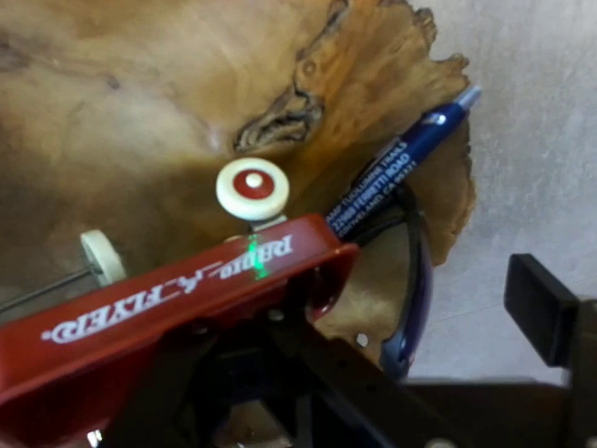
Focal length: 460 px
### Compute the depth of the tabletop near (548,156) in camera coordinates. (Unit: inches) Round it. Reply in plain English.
It's about 11 inches away.

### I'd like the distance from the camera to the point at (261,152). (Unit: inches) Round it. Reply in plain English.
Maybe 6 inches.

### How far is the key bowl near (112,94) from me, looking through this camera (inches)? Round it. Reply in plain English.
About 6 inches from the camera.

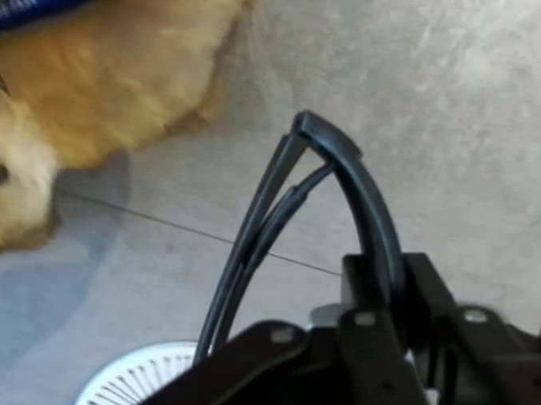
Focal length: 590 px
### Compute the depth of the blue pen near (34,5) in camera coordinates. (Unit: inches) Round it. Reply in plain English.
It's about 8 inches away.

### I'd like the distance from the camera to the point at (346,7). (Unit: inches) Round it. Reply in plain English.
Maybe 10 inches.

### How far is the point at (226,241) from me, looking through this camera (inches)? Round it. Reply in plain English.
About 11 inches from the camera.

